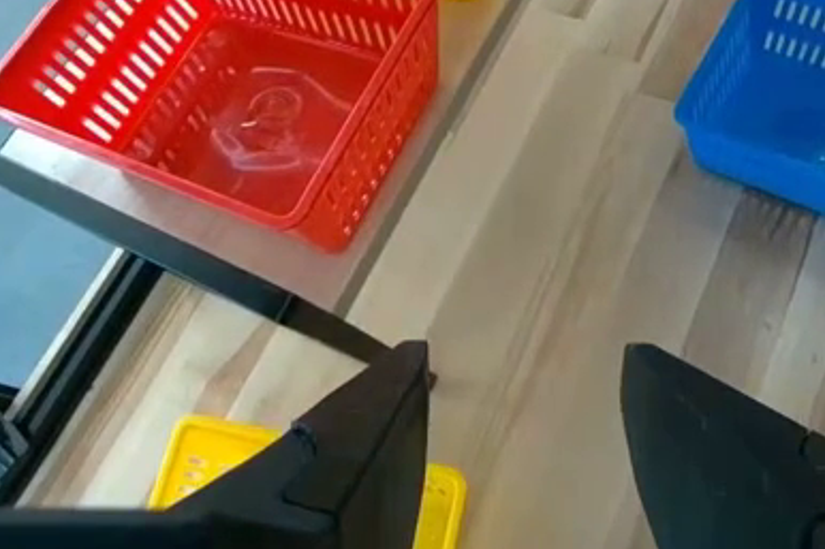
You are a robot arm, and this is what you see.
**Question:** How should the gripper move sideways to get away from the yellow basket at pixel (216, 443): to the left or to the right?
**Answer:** Right

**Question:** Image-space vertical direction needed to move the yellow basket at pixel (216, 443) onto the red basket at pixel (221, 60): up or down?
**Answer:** Up

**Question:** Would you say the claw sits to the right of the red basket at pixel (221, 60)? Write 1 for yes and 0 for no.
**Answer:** 1

